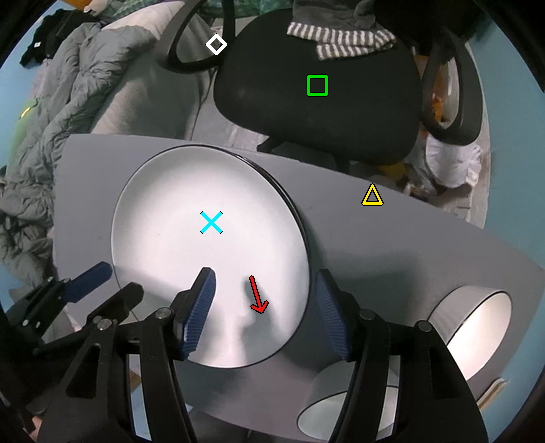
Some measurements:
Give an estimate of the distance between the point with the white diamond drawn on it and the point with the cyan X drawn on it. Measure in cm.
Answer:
About 108.0 cm.
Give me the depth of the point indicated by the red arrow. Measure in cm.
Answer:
About 14.9 cm.
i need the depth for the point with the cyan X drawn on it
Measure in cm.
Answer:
About 16.2 cm.
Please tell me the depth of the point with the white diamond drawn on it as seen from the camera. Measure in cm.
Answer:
About 74.9 cm.
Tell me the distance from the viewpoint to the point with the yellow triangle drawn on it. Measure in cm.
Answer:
About 15.1 cm.
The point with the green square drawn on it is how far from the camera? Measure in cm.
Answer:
About 35.0 cm.
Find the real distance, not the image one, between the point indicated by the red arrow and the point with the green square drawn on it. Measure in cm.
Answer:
About 41.1 cm.
